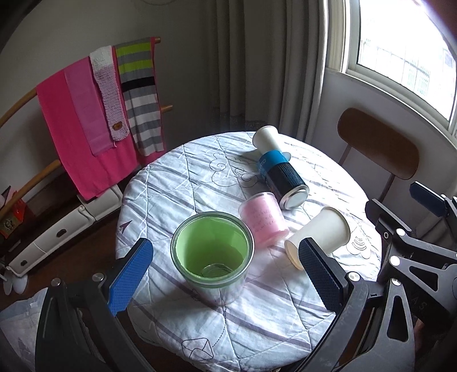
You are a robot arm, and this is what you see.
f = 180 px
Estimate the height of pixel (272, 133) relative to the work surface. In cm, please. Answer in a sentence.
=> Pixel (272, 133) is 6.3 centimeters above the work surface.
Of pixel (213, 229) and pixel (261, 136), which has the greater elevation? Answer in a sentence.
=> Of pixel (213, 229) and pixel (261, 136), pixel (213, 229) is higher.
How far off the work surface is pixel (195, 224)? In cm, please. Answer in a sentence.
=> Pixel (195, 224) is 12.0 centimeters above the work surface.
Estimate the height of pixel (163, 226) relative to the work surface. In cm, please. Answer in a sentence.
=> Pixel (163, 226) is 0.0 centimeters above the work surface.
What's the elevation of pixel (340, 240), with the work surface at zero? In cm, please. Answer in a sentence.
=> Measured up from the work surface, pixel (340, 240) is at 5.0 centimeters.
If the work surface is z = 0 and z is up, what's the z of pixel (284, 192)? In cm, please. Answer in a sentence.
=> Relative to the work surface, the height of pixel (284, 192) is 4.2 centimeters.
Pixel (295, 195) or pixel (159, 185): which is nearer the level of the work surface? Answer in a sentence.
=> Of pixel (295, 195) and pixel (159, 185), pixel (159, 185) is lower.
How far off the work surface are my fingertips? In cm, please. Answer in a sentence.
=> To bring its tips level with the work surface, the hand must descend 13.5 centimeters.
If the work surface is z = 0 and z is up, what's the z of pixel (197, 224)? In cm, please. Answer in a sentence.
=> Pixel (197, 224) is 11.9 centimeters above the work surface.
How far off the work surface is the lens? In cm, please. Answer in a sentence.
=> The lens's height over the work surface is 25.2 centimeters.
